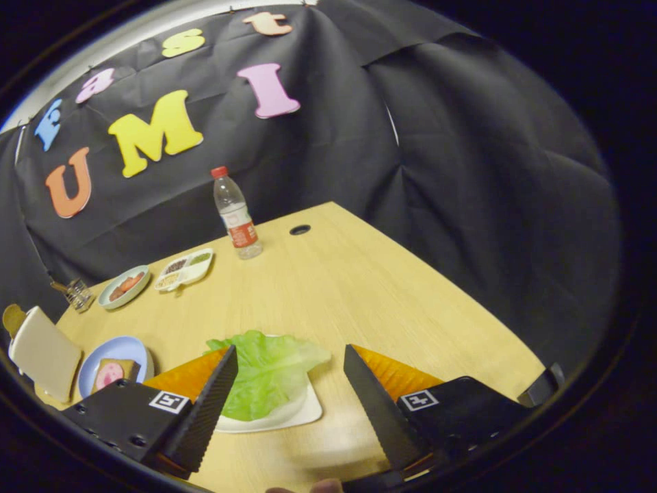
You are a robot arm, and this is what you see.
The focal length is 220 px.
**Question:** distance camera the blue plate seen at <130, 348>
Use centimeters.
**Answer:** approx. 20.7 cm

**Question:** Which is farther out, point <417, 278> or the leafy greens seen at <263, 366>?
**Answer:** point <417, 278>

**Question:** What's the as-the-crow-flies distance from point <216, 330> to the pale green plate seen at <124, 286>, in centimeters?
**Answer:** approx. 44.7 cm

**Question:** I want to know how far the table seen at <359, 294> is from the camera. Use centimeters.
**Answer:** approx. 29.1 cm

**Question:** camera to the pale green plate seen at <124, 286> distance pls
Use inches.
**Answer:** approx. 16.4 in

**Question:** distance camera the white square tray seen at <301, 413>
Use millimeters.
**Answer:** approx. 139 mm

